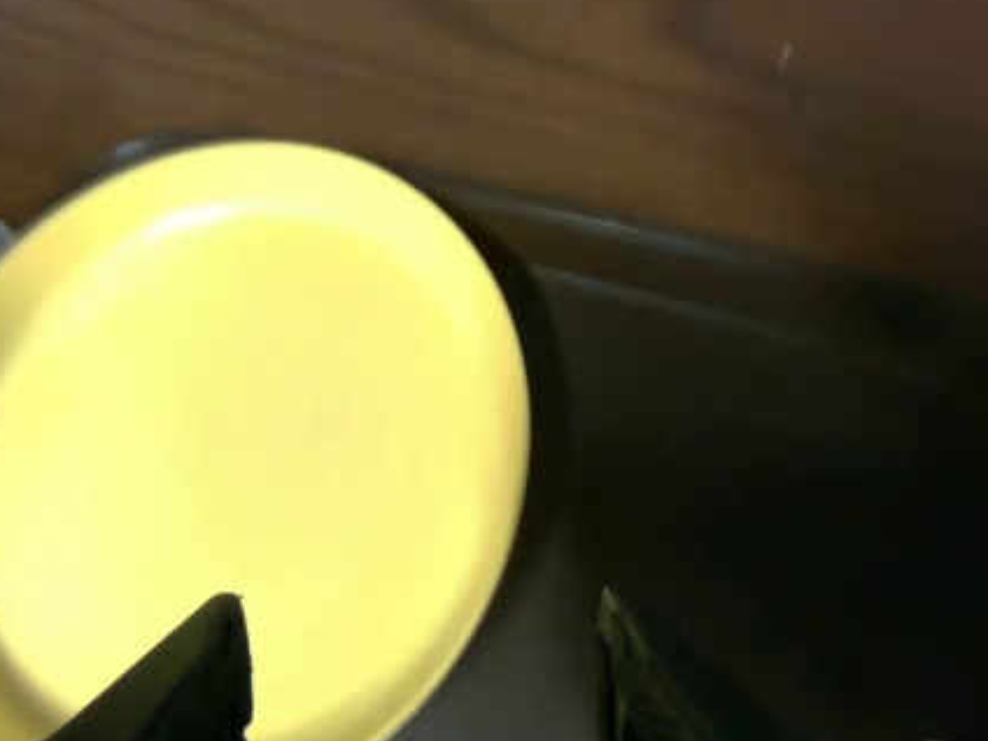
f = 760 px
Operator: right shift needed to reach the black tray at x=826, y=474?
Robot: yes
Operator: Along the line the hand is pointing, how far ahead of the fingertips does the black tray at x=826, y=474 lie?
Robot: 80 mm
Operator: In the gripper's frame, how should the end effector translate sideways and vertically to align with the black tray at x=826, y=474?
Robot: 97 mm right, then 22 mm down
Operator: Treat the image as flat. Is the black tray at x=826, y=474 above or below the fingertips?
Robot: above
